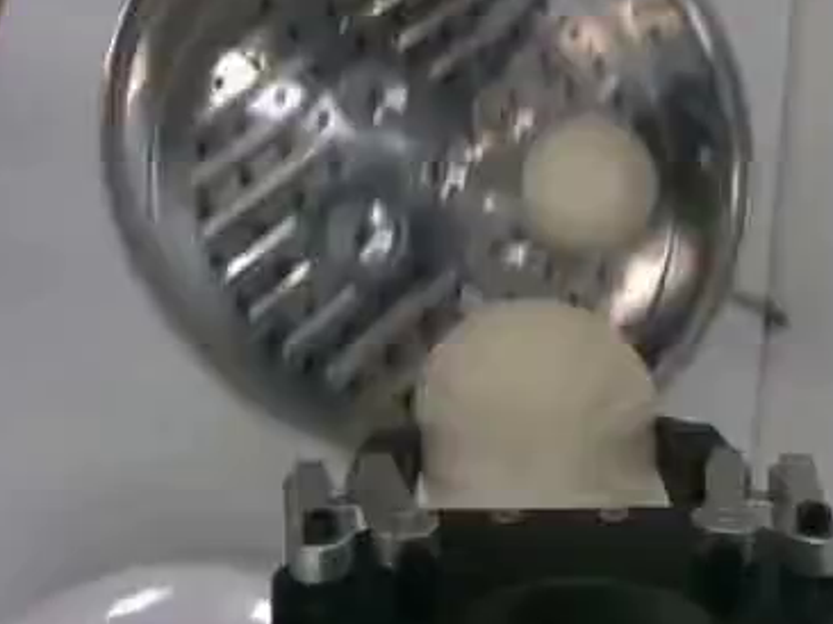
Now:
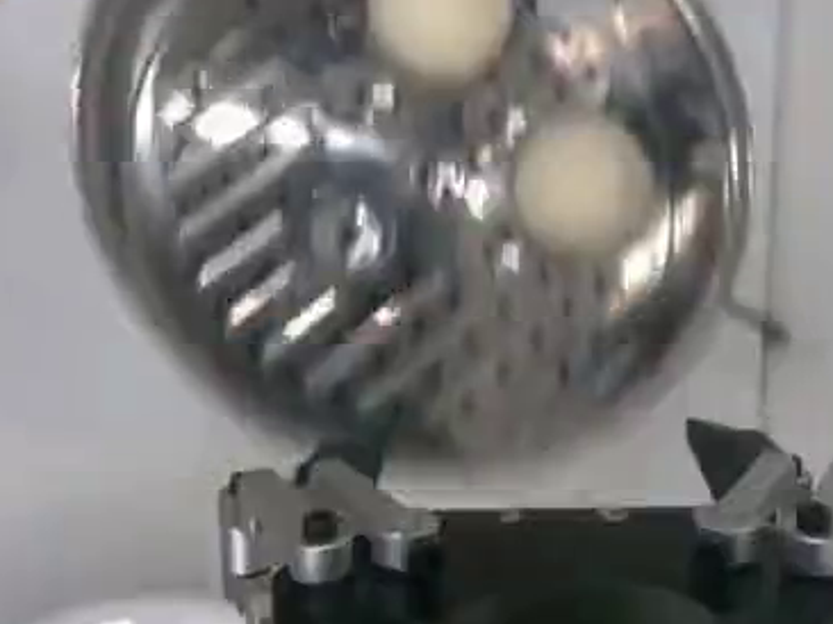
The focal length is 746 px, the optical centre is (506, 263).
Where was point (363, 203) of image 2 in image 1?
[375, 205]
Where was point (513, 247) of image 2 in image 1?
[519, 245]
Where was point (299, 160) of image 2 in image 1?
[314, 162]
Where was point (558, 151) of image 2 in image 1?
[566, 150]
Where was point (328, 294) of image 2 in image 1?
[345, 291]
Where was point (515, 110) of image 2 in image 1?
[524, 111]
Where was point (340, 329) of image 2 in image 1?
[354, 325]
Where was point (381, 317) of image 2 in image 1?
[392, 314]
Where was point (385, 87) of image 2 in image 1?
[398, 89]
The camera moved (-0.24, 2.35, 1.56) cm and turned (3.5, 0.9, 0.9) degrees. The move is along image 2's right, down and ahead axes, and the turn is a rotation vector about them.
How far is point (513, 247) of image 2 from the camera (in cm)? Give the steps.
In image 1: (519, 245)
Lens distortion: small
Without the rotation = (519, 245) rotated by (-3.5, -0.9, -0.9) degrees = (507, 290)
Disparity in y = 290 - 247 = 43 px
Pixels from centre = 290 - 263 = 27 px
Depth = (focal length * move down - pixels from centre * move ahead) / disparity = (746 * 2.35 - 27 * 1.56) / 43 = (1753.1 - 42.12) / 43 = 1710.98 / 43 = 39.8 cm
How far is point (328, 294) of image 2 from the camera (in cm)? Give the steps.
In image 1: (345, 291)
Lens distortion: small
Without the rotation = (345, 291) rotated by (-3.5, -0.9, -0.9) degrees = (333, 340)
Disparity in y = 340 - 294 = 46 px
Pixels from centre = 340 - 263 = 77 px
Depth = (focal length * move down - pixels from centre * move ahead) / disparity = (746 * 2.35 - 77 * 1.56) / 46 = (1753.1 - 120.12) / 46 = 1632.98 / 46 = 35.5 cm
